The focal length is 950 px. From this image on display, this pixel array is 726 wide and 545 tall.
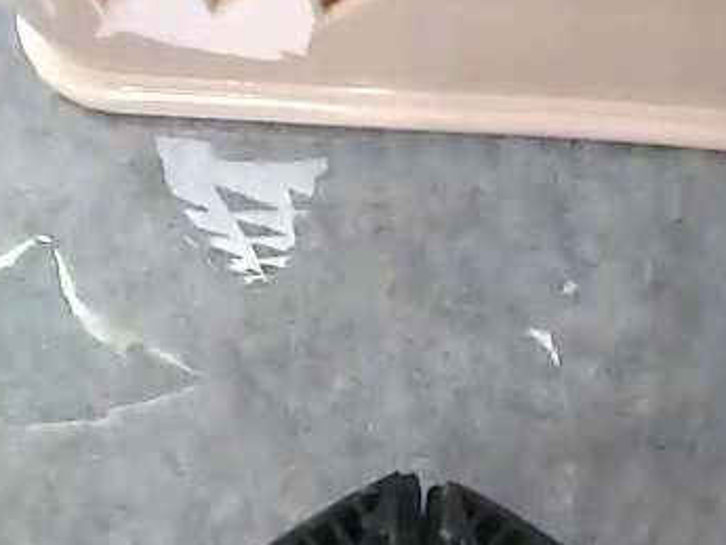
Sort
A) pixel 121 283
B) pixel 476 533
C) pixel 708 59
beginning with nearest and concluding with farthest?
pixel 476 533
pixel 708 59
pixel 121 283

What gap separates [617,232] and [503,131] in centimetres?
2.6

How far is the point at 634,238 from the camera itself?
160mm

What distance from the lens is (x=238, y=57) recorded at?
0.528 ft

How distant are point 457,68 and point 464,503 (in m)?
0.070

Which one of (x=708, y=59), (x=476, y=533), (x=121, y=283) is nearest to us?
(x=476, y=533)

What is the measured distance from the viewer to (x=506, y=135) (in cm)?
16.9

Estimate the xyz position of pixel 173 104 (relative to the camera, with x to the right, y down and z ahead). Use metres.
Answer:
(-0.032, -0.029, 0.174)

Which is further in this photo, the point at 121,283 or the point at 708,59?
the point at 121,283

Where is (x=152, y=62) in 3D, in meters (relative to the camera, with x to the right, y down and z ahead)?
(-0.034, -0.034, 0.166)

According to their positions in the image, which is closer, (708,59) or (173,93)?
(708,59)

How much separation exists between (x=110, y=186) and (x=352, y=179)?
4.2 cm

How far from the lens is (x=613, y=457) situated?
14.9 centimetres

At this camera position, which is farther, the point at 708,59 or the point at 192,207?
the point at 192,207

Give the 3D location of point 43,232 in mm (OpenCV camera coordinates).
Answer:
(-55, -6, 176)

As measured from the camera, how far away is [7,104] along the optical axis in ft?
0.607

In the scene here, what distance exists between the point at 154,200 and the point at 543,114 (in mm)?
70

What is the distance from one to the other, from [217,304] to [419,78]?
0.051m

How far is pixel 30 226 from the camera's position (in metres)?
0.177

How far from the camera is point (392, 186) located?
170 millimetres

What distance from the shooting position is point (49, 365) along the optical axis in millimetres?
168

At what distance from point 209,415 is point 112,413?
16 mm

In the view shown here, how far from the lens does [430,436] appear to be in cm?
15.5
